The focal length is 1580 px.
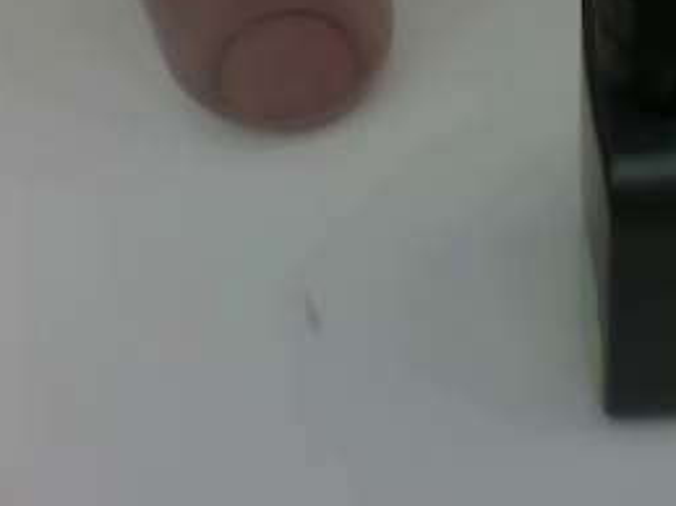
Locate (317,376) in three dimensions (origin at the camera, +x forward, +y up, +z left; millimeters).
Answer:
(393, -30, 5)

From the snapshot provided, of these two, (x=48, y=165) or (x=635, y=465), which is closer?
(x=635, y=465)

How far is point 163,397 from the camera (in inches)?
15.50

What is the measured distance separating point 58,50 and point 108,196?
56 millimetres

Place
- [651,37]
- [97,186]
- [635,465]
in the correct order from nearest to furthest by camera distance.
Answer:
[651,37] < [635,465] < [97,186]

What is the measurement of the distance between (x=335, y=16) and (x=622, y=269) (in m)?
0.119

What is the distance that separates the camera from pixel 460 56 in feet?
1.465

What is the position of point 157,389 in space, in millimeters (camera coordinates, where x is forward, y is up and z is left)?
(395, -33, 44)

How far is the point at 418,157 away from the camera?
428mm

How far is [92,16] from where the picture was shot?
46.5cm

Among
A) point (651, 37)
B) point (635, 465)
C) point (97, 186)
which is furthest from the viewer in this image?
point (97, 186)

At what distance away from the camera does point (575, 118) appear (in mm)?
430

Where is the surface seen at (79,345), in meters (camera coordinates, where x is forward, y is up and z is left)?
(0.404, -0.023, 0.064)

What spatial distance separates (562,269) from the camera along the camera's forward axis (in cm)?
40.4

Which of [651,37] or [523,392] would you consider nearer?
[651,37]

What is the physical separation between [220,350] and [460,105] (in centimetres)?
9.8

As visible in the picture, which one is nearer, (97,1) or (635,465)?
(635,465)

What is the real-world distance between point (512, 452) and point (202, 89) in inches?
5.02

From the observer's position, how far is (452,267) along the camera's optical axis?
16.03 inches

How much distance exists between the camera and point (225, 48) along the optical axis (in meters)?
0.396

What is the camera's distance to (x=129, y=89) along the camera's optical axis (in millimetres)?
448

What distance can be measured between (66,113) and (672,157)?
20.8 centimetres
